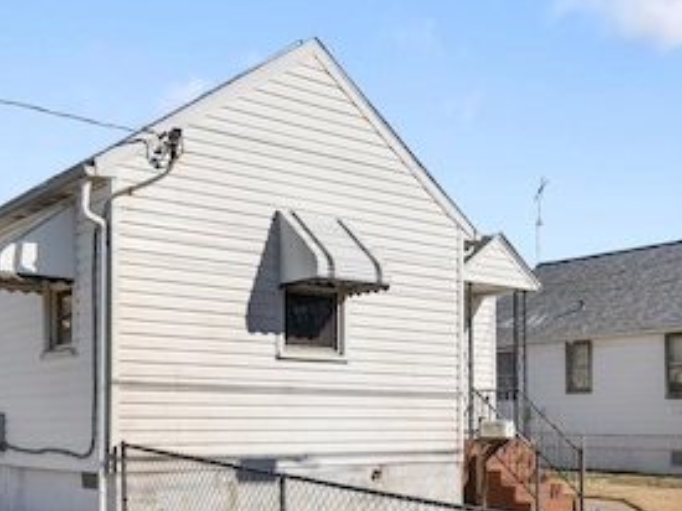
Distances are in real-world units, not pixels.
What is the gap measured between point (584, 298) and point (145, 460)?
18878 mm

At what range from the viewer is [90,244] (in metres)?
11.6

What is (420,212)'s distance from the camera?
47.2 feet

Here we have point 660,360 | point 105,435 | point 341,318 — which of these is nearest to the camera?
point 105,435

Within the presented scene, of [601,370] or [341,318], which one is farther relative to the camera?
[601,370]

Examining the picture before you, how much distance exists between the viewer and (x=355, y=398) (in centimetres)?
1327

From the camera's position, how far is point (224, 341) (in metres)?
12.1

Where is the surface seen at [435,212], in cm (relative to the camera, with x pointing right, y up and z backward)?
(142, 63, -1455)

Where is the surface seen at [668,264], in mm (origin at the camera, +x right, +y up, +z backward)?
(9161, -253, -26691)

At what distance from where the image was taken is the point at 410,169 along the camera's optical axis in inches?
564

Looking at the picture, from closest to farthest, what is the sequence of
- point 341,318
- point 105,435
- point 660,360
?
point 105,435, point 341,318, point 660,360

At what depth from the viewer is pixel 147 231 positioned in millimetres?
11575

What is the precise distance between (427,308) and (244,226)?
3.30m

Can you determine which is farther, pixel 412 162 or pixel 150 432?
pixel 412 162

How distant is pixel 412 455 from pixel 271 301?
3255 millimetres

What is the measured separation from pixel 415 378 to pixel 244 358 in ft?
9.60

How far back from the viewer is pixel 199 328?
11892mm

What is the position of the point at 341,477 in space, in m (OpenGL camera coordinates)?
(0.00, -3.03, -12.96)

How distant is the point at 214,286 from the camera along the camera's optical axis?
39.7 ft

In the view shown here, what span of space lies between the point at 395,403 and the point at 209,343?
3.14 metres

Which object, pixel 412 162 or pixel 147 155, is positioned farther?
pixel 412 162

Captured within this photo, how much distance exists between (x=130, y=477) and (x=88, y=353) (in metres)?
1.54

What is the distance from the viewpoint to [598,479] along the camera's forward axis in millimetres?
21641
